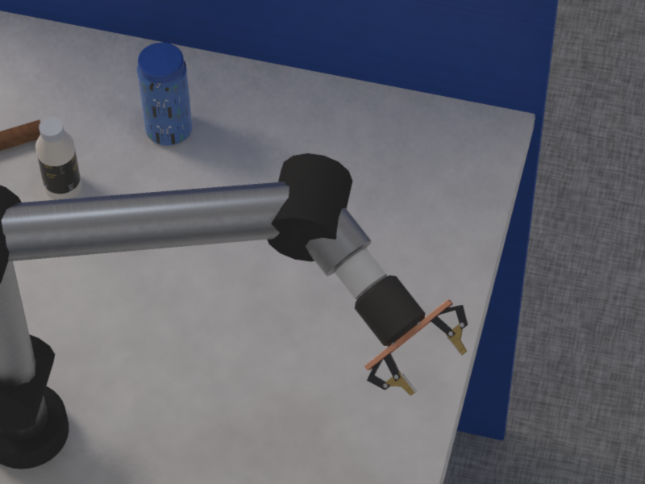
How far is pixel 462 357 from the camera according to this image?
8.117ft

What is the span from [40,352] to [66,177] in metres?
0.34

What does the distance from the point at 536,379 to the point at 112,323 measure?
1.16 m

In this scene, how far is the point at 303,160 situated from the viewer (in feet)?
7.08

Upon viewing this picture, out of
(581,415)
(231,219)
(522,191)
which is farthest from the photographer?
(581,415)

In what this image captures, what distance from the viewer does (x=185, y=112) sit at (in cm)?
262.8

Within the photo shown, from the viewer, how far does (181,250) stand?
2.57 m

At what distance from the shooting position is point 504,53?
2.61 m

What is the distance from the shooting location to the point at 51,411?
2.40 m

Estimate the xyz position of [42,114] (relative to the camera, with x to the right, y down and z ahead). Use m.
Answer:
(-0.375, -0.171, 2.702)

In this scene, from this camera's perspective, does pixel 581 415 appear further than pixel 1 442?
Yes

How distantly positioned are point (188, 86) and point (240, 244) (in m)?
0.22

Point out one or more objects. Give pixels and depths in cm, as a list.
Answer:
- jar (164, 93): 257.3 cm

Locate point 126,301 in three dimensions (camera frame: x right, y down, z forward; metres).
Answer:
(-0.246, 0.074, 2.528)

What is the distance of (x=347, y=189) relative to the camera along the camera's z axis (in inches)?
85.33

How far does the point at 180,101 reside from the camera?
2.60m

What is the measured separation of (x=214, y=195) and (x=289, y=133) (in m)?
0.57

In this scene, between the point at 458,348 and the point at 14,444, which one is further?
the point at 14,444
